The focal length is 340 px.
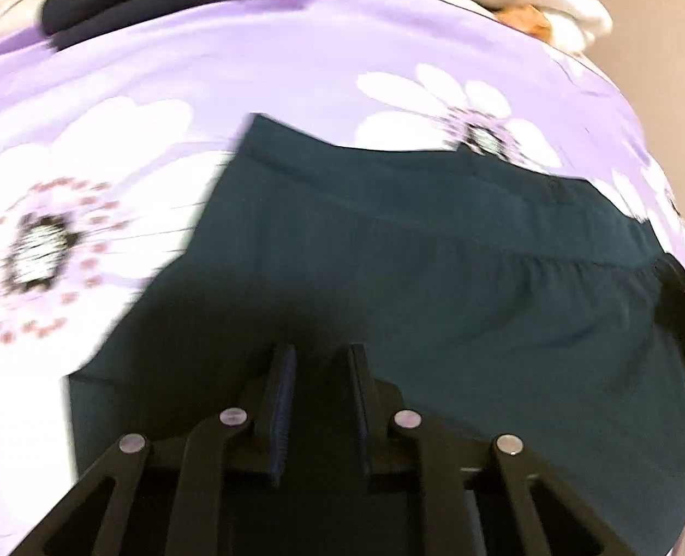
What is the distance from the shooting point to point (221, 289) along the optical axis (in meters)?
0.123

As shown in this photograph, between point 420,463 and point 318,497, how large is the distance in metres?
0.059

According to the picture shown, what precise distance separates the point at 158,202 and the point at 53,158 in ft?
0.306

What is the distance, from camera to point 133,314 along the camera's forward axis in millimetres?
113

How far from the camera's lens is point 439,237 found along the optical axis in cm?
16.1

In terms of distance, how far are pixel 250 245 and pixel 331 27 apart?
304mm

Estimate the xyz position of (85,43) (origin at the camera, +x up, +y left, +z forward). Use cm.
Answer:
(23.0, 24.9, 19.3)

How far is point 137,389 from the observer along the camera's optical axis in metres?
0.102

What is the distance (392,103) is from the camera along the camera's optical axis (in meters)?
0.244

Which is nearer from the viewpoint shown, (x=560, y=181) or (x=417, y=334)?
(x=417, y=334)

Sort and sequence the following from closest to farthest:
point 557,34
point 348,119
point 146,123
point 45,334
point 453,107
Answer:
point 45,334
point 146,123
point 348,119
point 453,107
point 557,34

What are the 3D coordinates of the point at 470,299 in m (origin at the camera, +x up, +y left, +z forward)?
(-0.010, -0.059, 0.148)

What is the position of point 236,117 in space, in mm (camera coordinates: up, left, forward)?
(105, 68, 194)

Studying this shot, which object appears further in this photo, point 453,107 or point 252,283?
point 453,107

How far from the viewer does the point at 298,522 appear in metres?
0.095

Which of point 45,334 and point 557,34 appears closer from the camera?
point 45,334

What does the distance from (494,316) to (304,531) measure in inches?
4.82

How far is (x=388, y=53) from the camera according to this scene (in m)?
0.294

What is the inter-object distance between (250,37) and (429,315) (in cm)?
29.1

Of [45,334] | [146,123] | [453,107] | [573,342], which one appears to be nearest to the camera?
[45,334]

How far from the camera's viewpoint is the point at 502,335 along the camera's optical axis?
5.65 inches

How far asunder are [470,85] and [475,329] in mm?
302

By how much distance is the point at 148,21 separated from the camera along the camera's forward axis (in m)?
0.220
